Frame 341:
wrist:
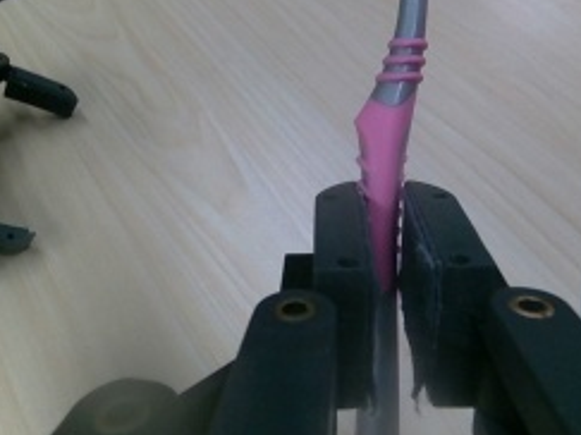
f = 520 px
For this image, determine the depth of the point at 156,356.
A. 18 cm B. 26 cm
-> B. 26 cm
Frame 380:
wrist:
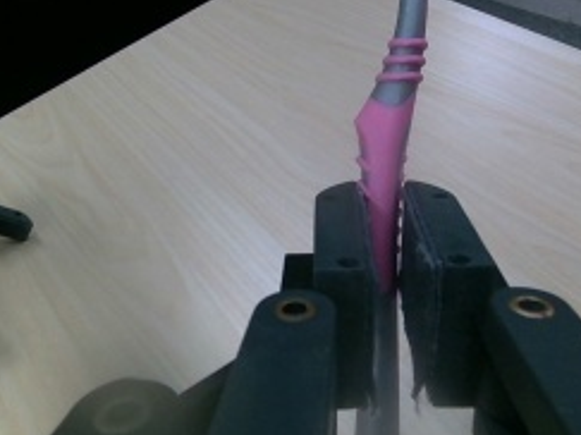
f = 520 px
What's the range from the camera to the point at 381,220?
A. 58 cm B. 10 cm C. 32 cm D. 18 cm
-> B. 10 cm
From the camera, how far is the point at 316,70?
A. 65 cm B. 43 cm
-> B. 43 cm
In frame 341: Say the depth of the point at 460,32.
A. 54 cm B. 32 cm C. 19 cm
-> B. 32 cm
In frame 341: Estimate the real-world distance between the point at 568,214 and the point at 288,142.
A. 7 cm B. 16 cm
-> B. 16 cm
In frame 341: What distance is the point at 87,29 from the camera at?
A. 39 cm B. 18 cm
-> A. 39 cm
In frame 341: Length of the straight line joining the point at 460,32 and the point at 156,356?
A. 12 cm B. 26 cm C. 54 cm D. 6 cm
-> B. 26 cm
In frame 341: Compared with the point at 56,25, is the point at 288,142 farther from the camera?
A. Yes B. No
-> B. No
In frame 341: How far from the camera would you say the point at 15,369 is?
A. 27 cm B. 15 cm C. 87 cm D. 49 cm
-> A. 27 cm
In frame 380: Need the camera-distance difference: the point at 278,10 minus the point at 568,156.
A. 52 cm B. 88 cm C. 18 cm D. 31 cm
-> C. 18 cm
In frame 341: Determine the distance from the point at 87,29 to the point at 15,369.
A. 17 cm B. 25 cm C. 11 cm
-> B. 25 cm
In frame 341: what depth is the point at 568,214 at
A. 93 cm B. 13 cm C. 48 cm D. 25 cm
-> D. 25 cm
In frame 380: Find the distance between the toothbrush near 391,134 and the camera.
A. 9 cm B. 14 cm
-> A. 9 cm
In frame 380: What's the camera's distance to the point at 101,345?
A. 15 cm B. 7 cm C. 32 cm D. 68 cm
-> C. 32 cm
